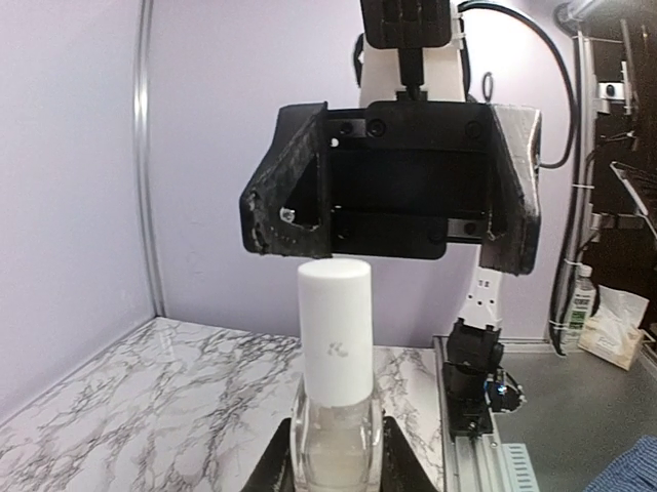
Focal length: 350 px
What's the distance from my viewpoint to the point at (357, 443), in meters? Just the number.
0.071
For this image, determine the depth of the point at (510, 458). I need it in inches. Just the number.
15.3
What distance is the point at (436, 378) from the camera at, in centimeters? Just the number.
60.0
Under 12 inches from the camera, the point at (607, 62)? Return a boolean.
false
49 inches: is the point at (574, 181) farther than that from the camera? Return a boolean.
false
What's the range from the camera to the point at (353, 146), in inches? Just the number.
5.9
